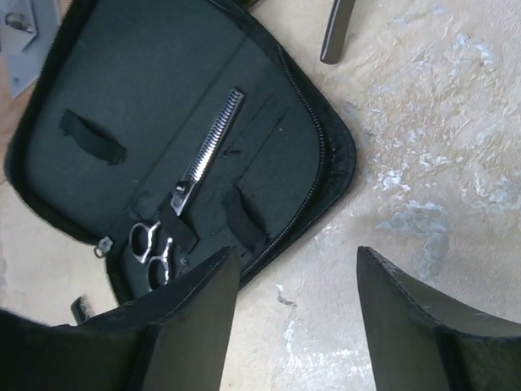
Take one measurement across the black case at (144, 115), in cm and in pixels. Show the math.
Physical size ~ 17.7 cm
Endpoints: (61, 28), (276, 255)
Size in the image = sqrt((276 - 61)**2 + (255 - 28)**2) = 313 px
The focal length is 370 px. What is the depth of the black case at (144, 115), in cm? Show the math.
Depth = focal length * physical size / size in the image = 370 * 17.7 / 313 = 20.9 cm
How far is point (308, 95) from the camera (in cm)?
18.5
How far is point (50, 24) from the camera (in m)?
0.301
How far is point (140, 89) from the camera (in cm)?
22.4
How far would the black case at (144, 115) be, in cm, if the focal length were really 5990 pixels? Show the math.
Depth = focal length * physical size / size in the image = 5990 * 17.7 / 313 = 338.7 cm
